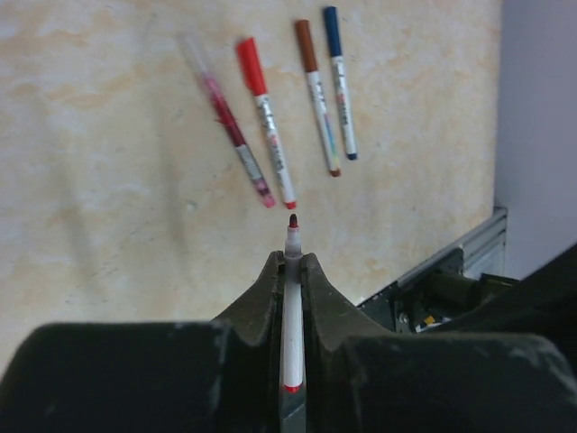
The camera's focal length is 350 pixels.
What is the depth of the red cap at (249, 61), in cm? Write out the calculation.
True size ≈ 3.9 cm
Edges: (244, 40), (257, 94)
Size in pixels = √((257 − 244)² + (94 − 40)²) = 56 px
Distance from the camera = focal length × true size / size in pixels = 350 × 3.9 / 56 = 24.4 cm
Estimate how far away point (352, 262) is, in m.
0.395
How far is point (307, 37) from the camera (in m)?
0.296
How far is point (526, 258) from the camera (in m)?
0.698
